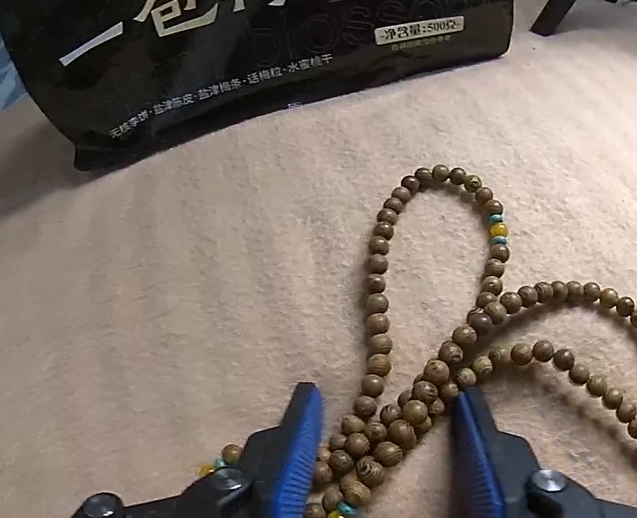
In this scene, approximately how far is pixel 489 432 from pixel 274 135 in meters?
0.14

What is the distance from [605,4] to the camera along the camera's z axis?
251mm

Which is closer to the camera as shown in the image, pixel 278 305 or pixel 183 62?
pixel 278 305

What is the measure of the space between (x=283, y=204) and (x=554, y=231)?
0.10 m

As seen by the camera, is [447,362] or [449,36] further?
[449,36]

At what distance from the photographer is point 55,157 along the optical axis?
0.20m

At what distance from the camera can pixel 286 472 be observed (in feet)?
0.25

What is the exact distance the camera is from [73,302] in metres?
0.15

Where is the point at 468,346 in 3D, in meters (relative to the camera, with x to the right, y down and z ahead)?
(0.043, 0.025, 0.117)

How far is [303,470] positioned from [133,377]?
0.07 meters

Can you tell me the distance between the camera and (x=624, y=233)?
13.2 cm

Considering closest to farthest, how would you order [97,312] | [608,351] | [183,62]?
[608,351]
[97,312]
[183,62]

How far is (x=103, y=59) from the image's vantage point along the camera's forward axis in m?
0.16

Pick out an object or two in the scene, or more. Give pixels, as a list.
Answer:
- long wooden bead necklace [440,351]

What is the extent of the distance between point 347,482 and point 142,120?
0.563ft

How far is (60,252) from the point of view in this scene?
6.46 inches

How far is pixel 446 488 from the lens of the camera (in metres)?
0.10

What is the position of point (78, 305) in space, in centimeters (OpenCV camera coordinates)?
(-9.3, 1.6, 14.8)
